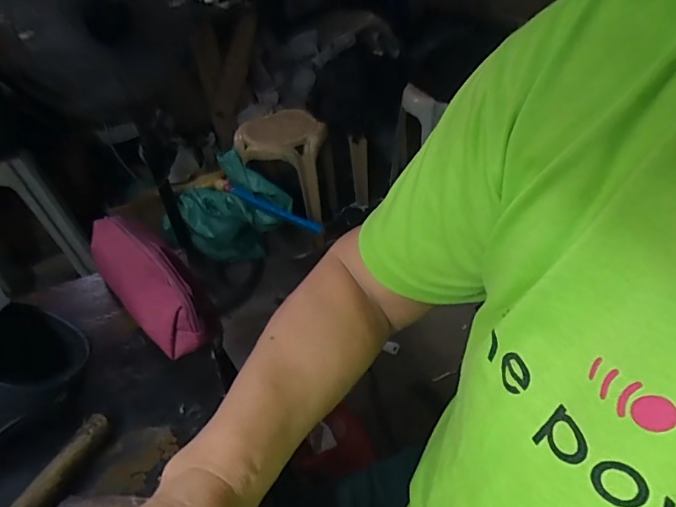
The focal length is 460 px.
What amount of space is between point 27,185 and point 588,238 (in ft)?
5.536

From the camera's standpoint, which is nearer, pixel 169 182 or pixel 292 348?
pixel 292 348

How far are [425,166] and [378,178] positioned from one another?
1.610m

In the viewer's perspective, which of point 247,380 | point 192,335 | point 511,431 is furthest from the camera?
point 192,335

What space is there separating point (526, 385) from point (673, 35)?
154 mm

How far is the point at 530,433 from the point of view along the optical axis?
20.9 centimetres

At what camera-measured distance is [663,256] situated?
6.66 inches

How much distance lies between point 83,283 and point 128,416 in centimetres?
22.8

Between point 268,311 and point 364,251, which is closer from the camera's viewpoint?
point 364,251

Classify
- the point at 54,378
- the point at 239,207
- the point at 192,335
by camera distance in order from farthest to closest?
1. the point at 239,207
2. the point at 192,335
3. the point at 54,378

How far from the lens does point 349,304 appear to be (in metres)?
0.341

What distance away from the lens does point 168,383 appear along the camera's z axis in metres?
0.431

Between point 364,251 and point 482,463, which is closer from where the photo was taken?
point 482,463

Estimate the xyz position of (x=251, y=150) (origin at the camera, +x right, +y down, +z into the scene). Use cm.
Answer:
(-27.4, -32.8, 146.0)

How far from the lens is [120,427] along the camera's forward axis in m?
0.396

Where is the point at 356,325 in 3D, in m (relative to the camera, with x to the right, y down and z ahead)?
(0.014, 0.052, 0.334)

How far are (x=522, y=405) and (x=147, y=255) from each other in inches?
15.56

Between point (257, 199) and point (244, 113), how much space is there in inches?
20.68

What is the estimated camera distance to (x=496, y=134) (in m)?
0.224

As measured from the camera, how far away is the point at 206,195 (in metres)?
1.580

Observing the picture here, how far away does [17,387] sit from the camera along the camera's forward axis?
351mm

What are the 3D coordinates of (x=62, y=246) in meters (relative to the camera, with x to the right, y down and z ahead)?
(-0.936, -0.024, 1.565)

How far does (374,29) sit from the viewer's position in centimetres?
149.4
